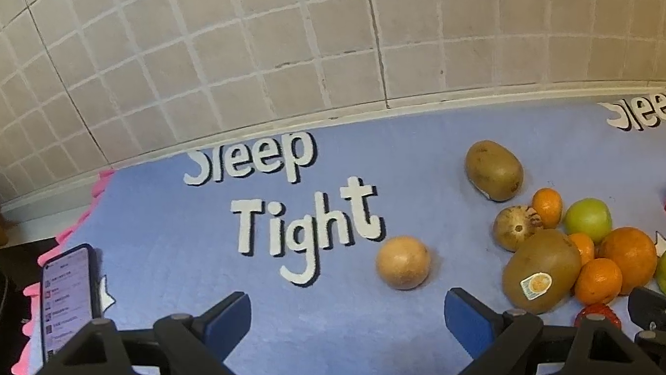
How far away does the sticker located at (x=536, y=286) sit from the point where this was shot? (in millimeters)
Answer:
241 mm.
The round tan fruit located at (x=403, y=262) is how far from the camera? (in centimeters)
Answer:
28.9 cm.
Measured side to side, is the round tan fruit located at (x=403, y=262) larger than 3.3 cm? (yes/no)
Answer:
Yes.
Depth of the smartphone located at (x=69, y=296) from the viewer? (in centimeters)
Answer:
27.8 cm.
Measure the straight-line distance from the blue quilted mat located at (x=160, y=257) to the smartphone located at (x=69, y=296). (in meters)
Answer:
0.112 m.
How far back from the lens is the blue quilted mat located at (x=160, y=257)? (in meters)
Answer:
0.342 m.
